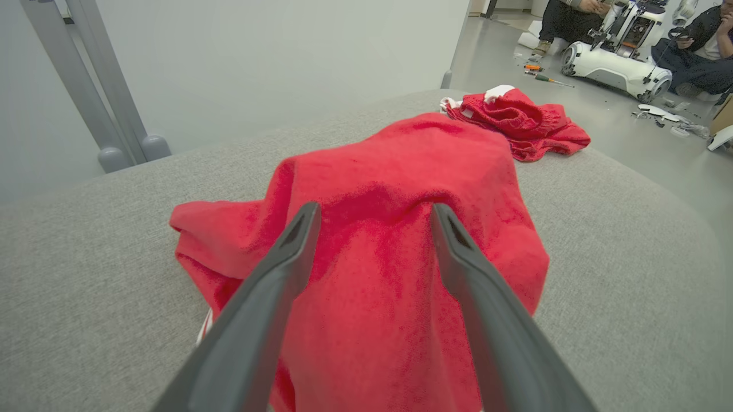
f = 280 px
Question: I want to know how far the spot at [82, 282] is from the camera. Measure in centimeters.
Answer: 16.8 cm.

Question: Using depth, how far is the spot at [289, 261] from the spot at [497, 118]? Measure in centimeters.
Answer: 38.6 cm.

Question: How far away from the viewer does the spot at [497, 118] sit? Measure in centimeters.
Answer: 38.3 cm.

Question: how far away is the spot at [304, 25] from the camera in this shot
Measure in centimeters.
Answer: 58.1 cm.

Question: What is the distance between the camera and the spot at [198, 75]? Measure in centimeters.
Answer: 50.8 cm.

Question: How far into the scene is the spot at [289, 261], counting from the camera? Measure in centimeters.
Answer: 7.9 cm.

